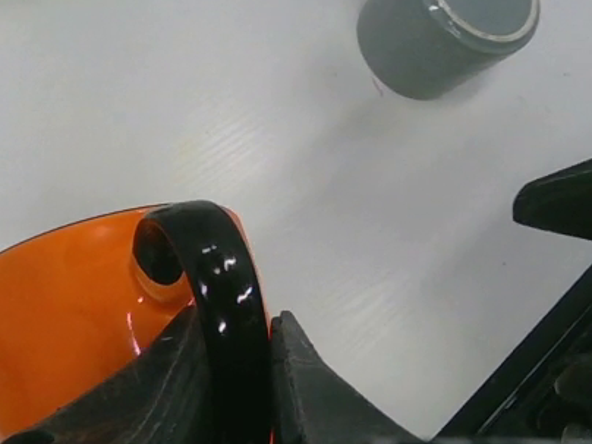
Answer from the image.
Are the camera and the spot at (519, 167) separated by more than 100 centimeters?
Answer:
no
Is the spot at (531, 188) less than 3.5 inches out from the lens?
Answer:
no
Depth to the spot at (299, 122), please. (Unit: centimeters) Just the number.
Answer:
43.3
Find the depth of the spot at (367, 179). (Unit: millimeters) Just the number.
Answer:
444
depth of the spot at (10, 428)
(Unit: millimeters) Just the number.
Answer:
147
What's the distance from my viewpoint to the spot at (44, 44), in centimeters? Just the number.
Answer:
37.4
